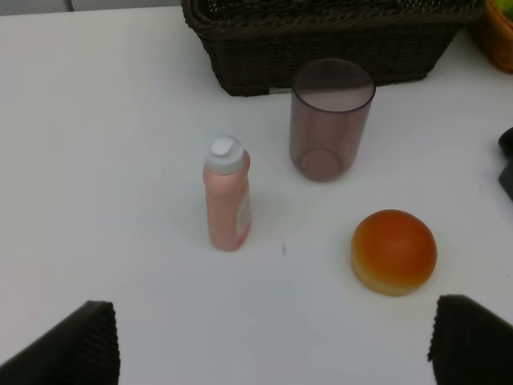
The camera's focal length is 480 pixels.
Shifting the translucent purple cup at [333, 91] which way, right or left in the camera view, would widen the horizontal gap between it and the pink bottle at [227, 162]?
Answer: Right
If the translucent purple cup at [333, 91] were pushed straight away from the pink bottle at [227, 162], which way would it move from the camera's view, right or left?
Answer: Right
Suppose the image is mirrored top-to-bottom; is the pink bottle at [227, 162] then positioned lower in it than the translucent purple cup at [333, 91]?
Answer: No
